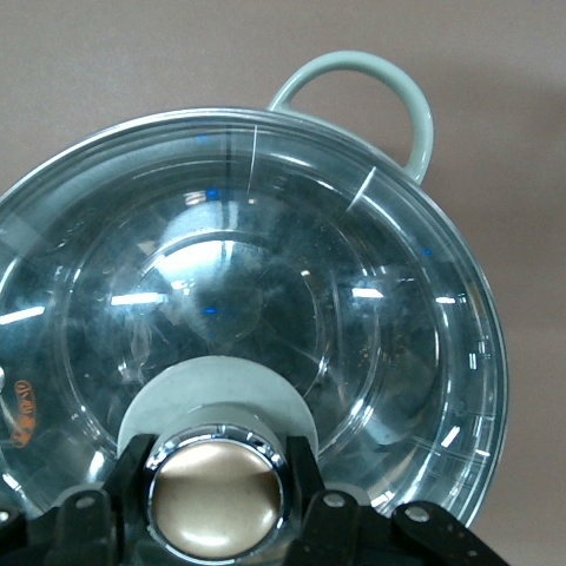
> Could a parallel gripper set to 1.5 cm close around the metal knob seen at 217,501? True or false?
false
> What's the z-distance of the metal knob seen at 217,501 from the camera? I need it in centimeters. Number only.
13.4
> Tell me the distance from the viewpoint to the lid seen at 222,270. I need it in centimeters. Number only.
21.6
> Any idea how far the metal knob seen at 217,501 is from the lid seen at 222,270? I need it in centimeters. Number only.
10.8
